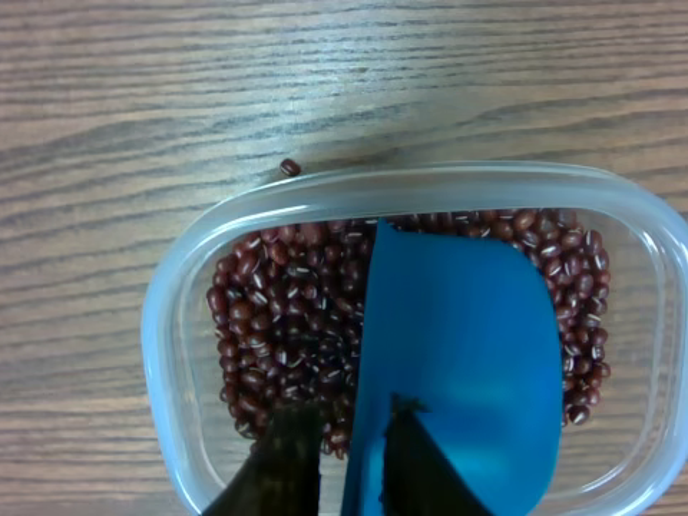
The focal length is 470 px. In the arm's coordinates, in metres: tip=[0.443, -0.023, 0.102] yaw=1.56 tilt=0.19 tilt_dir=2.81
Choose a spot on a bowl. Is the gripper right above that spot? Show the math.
Bowl: pixel (416, 191)
Where the gripper would land: (349, 316)
Error right in the image ≈ 0.016 m
Error up in the image ≈ 0.043 m
Image right, in the arm's axes = (cos(yaw), sin(yaw)) = (cos(1.56), sin(1.56)) = (0.011, 1.000)
Image up, in the arm's axes = (-sin(yaw), cos(yaw)) = (-1.000, 0.011)
Move = error right × image right + error up × image up = 0.016 × (0.011, 1.000) + 0.043 × (-1.000, 0.011) = (-0.043, 0.016) m
Goal = tip + move = (0.443, -0.023) + (-0.043, 0.016) = (0.400, -0.007) m
Length of the move = √((-0.043)² + 0.016²) = 0.046 m
Lined up (within 0.02 m)? 0.046 ≥ 0.02, so no
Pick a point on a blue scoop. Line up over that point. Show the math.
Blue scoop: pixel (457, 316)
Where the gripper would land: (349, 316)
Error right in the image ≈ 0.025 m
Error up in the image ≈ 0.014 m
Image right, in the arm's axes = (cos(yaw), sin(yaw)) = (cos(1.56), sin(1.56)) = (0.011, 1.000)
Image up, in the arm's axes = (-sin(yaw), cos(yaw)) = (-1.000, 0.011)
Move = error right × image right + error up × image up = 0.025 × (0.011, 1.000) + 0.014 × (-1.000, 0.011) = (-0.014, 0.025) m
Goal = tip + move = (0.443, -0.023) + (-0.014, 0.025) = (0.429, 0.002) m
Length of the move = √((-0.014)² + 0.025²) = 0.029 m
Lined up already (within 0.02 m)? 0.029 ≥ 0.02, so no
